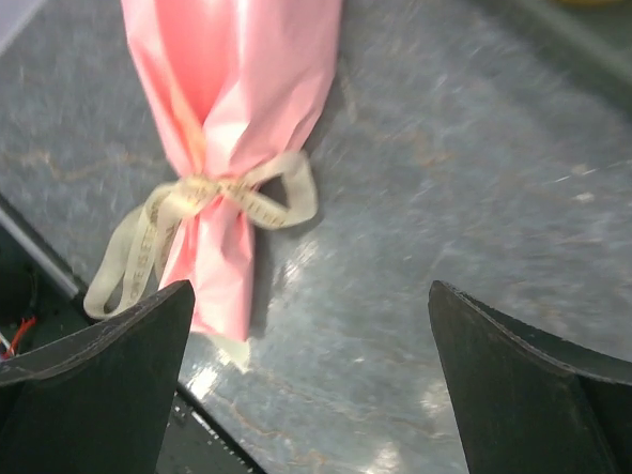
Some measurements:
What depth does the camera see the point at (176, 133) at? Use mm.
around 358 millimetres
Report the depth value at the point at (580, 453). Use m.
around 0.067 metres
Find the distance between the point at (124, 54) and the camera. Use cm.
around 45.6 centimetres
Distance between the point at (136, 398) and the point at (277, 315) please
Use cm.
around 27.5 centimetres
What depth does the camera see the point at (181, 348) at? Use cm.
around 13.9 centimetres
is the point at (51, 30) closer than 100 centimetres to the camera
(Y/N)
Y
